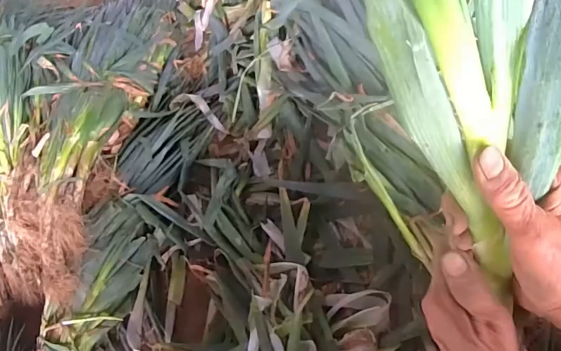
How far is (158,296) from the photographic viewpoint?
111.1 centimetres

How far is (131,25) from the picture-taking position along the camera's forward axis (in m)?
1.58

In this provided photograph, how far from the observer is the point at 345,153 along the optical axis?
0.85m

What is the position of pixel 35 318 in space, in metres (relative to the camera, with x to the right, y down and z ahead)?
(-0.941, 0.489, 1.346)

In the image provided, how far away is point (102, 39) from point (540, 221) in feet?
5.38

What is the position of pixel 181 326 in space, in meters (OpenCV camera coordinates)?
(-0.269, 0.373, 1.039)

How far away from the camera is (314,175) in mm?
1002

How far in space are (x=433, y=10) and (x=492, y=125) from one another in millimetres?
70

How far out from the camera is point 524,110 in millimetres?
197

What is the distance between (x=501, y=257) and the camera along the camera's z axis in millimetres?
245

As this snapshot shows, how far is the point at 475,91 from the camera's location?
0.20 meters

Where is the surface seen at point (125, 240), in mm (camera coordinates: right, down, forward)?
(-447, 174, 1160)

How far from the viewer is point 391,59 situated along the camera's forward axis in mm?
217

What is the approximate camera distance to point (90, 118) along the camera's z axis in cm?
128.2
